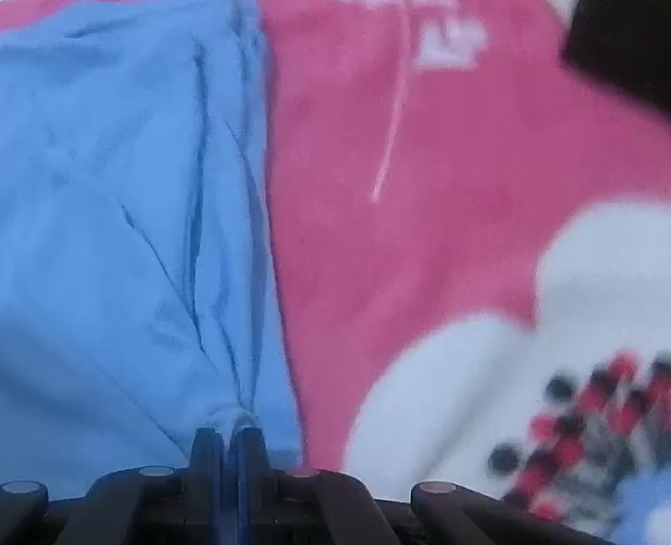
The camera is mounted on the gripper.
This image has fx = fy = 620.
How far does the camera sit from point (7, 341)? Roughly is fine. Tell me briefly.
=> The camera is 19 cm from point (7, 341).
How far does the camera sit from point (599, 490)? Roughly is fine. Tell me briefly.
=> The camera is 18 cm from point (599, 490).
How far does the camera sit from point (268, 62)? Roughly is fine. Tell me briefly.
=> The camera is 28 cm from point (268, 62).
